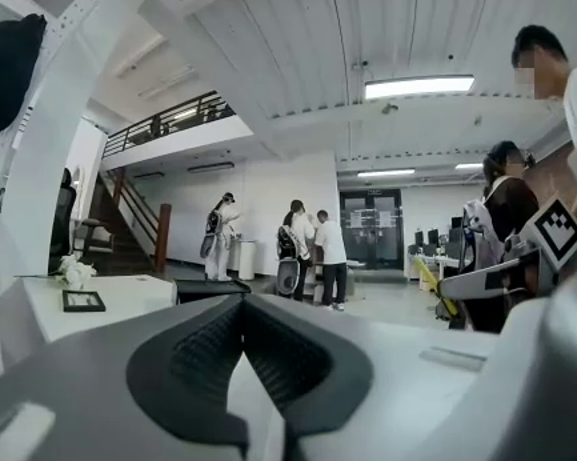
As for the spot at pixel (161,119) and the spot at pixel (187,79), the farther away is the spot at pixel (187,79).
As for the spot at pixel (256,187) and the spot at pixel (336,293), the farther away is the spot at pixel (256,187).
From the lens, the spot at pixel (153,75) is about 4.46 m away.
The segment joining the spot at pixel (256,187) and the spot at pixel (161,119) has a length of 3.10 m.
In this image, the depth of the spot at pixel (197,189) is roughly 4.48 m.
